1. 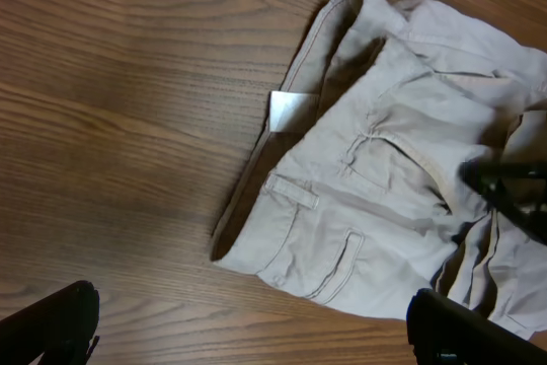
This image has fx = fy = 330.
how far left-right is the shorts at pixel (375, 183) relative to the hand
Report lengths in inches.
right by 4.2 inches
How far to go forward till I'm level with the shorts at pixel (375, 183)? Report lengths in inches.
about 7.4 inches
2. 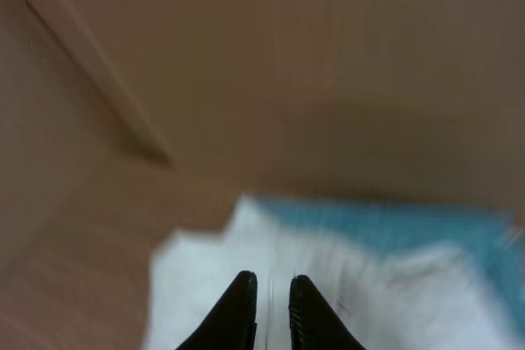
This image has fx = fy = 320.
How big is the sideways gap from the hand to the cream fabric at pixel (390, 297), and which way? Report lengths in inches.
right by 3.4 inches
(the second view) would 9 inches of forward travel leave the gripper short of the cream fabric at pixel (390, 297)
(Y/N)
N
